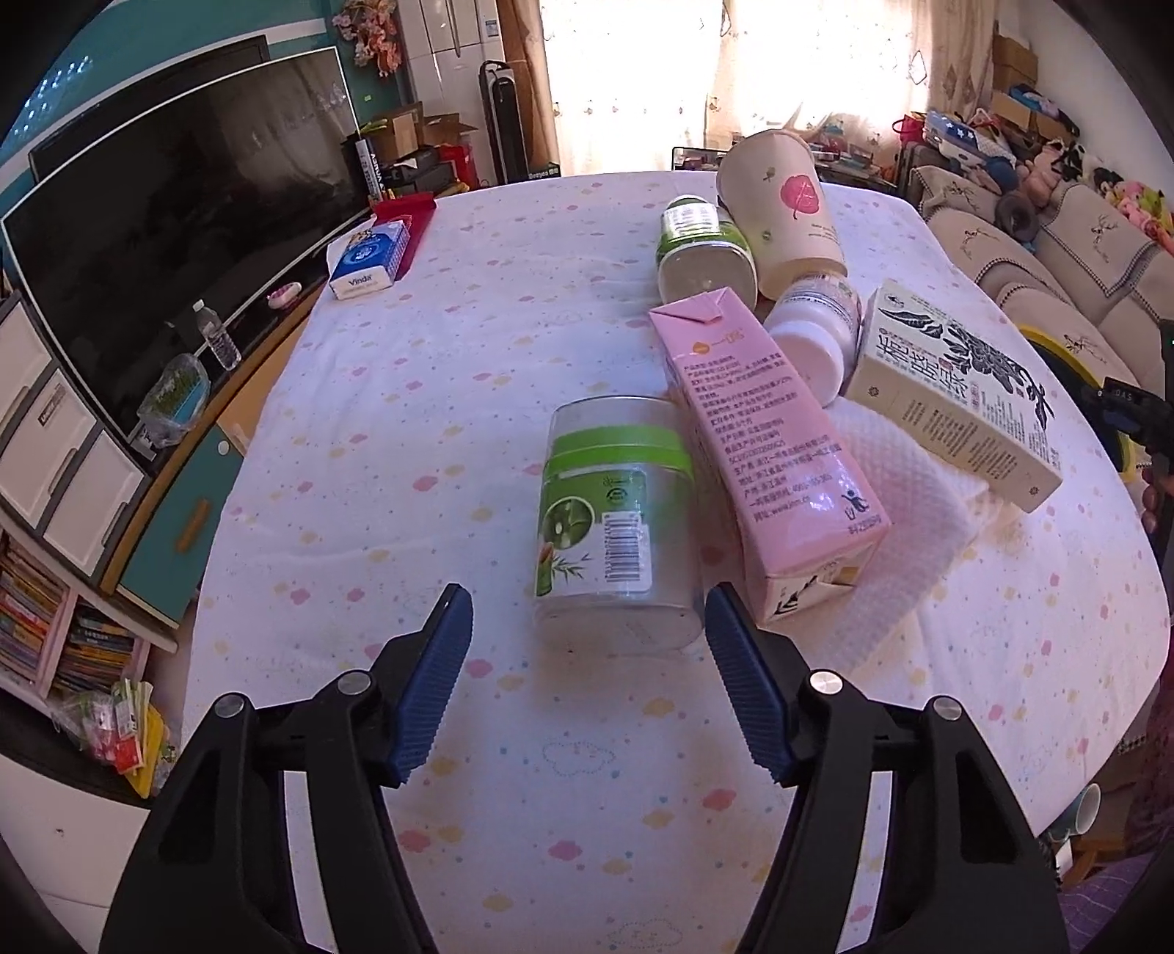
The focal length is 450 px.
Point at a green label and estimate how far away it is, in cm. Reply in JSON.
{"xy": [593, 518], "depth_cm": 11.9}
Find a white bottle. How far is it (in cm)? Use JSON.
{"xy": [813, 323], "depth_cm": 16.8}
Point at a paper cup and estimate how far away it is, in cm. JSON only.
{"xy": [768, 183], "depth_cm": 18.7}
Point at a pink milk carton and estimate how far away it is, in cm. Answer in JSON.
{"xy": [813, 521], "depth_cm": 10.7}
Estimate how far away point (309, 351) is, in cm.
27.4
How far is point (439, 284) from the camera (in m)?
0.305
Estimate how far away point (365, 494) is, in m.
0.192
